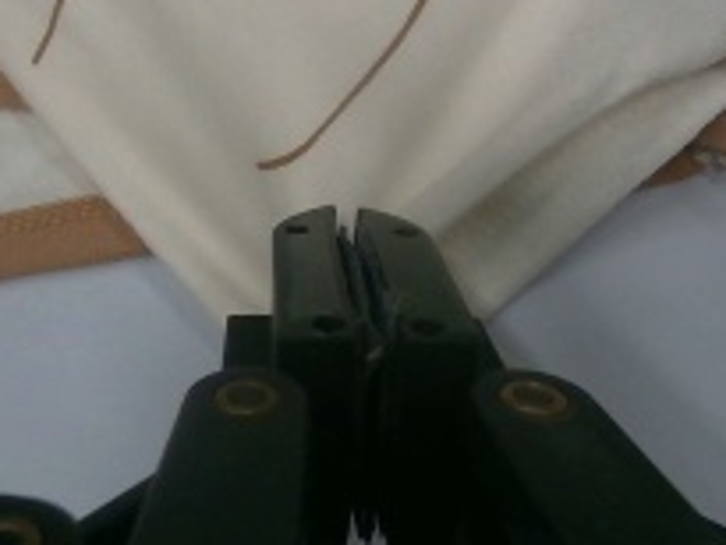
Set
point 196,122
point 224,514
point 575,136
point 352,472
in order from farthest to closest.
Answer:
point 196,122, point 575,136, point 352,472, point 224,514

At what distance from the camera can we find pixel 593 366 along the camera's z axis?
0.370 feet

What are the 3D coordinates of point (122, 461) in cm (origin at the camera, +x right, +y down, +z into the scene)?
(-3.4, 2.7, 10.6)

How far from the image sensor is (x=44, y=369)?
0.11 metres

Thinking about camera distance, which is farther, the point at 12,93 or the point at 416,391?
the point at 12,93

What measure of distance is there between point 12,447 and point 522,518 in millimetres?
78

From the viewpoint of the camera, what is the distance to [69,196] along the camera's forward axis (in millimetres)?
120

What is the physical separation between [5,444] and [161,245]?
3.8 cm

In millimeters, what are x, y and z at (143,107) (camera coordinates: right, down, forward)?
(-36, -27, 122)

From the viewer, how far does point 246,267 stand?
3.78 inches

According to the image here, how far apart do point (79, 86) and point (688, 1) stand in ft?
0.32

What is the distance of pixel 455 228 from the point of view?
3.91 inches

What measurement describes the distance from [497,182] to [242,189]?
3.3 centimetres

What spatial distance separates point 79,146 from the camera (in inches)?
4.69

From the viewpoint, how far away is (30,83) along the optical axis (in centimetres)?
12.3

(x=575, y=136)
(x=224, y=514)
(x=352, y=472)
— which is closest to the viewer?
(x=224, y=514)

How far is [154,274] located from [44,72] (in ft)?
0.14

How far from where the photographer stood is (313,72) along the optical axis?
127 millimetres

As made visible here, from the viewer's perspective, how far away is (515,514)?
6.4 centimetres

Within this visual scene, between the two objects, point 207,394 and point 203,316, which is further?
point 203,316

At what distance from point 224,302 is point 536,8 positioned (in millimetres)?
68

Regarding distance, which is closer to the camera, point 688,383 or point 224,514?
point 224,514

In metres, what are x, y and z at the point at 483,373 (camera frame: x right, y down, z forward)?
(0.011, 0.010, 0.077)
